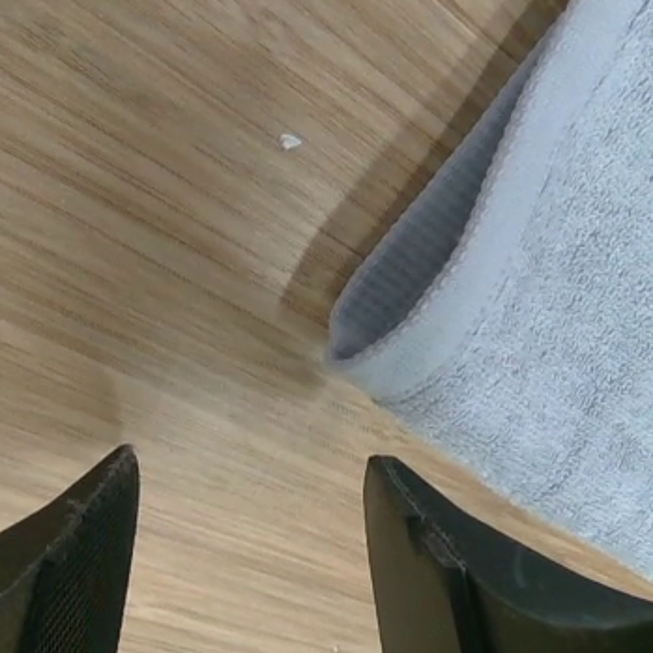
Query: Sideways, where's the grey towel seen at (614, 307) compared to the fingertips? (Unit: cm) Digits only. Positive means right.
Result: 8.7
Query: How far ahead of the fingertips is the grey towel, measured along the gripper's pointing direction? (Unit: cm) Digits only.
Result: 4.5
